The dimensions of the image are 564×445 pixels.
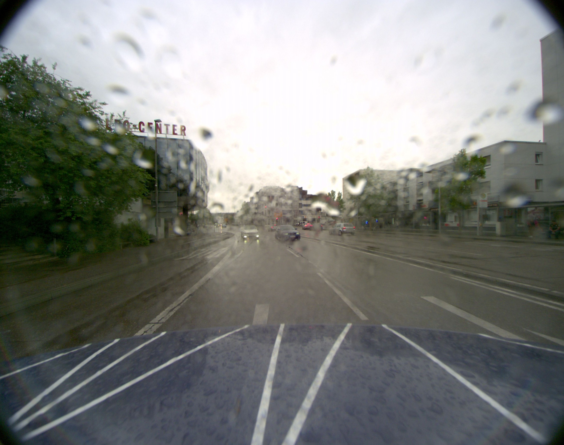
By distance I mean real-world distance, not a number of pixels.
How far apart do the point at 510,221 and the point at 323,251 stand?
17.4 meters

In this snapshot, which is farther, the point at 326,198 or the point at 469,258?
the point at 326,198

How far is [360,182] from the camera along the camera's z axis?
34089mm

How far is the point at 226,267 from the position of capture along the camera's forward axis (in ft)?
26.0

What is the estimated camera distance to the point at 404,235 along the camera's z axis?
20.5 m

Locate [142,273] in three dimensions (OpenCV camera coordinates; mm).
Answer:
(-5483, 1885, 7731)

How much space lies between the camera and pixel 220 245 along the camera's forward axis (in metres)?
16.8

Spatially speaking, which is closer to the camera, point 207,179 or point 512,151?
point 512,151

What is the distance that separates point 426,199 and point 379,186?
7.09 meters

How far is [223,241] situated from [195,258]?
33.0ft

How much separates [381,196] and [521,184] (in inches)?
559

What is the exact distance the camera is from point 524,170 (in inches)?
786

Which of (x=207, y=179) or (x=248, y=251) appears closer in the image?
(x=248, y=251)

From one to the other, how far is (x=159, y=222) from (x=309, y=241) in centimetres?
1562

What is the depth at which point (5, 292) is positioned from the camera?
5.36 metres

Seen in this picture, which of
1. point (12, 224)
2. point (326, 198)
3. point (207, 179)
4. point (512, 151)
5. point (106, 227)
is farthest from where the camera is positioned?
point (326, 198)

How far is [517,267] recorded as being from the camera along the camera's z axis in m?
6.60

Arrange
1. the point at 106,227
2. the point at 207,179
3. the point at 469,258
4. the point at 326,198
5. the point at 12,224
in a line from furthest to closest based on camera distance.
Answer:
the point at 326,198 → the point at 207,179 → the point at 106,227 → the point at 12,224 → the point at 469,258

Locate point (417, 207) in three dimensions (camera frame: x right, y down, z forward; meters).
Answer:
(20.49, -2.57, 30.24)

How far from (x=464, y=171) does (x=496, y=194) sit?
5809mm

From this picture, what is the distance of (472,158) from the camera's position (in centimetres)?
1861

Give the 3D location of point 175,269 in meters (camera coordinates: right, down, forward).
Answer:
(-4.24, 1.78, 7.79)

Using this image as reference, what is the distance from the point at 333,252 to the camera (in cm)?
1084
